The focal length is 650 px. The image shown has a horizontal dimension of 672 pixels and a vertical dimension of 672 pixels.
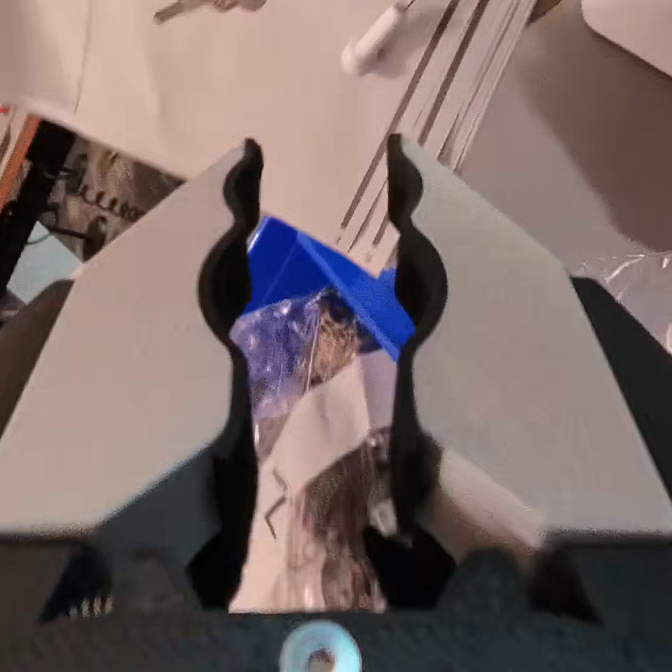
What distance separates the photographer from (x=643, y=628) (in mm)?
61

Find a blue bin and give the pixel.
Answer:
(306,265)

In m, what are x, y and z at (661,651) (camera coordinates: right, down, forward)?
(0.027, 0.025, 0.060)

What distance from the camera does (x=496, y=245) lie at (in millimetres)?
100

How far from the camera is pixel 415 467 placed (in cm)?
7.5

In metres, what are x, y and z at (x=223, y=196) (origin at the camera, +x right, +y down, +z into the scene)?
(-0.020, -0.025, 0.109)

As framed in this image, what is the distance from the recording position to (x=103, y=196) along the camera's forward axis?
3127mm

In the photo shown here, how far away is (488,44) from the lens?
165 millimetres

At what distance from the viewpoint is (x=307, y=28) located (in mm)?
180

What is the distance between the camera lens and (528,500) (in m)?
0.069

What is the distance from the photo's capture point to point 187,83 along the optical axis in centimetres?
20.8
